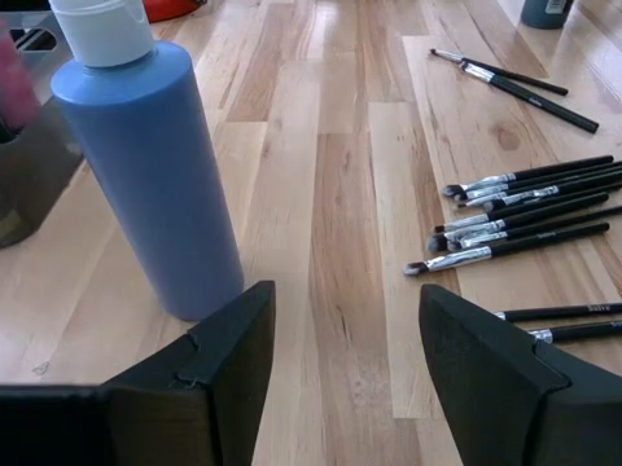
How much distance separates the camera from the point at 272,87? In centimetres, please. 41.1 centimetres
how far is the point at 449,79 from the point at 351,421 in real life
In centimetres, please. 33.8 centimetres
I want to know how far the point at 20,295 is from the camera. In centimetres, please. 25.1 centimetres
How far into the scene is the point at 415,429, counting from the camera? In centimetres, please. 19.0 centimetres
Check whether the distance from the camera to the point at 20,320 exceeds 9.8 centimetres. yes
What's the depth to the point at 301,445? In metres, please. 0.188 metres
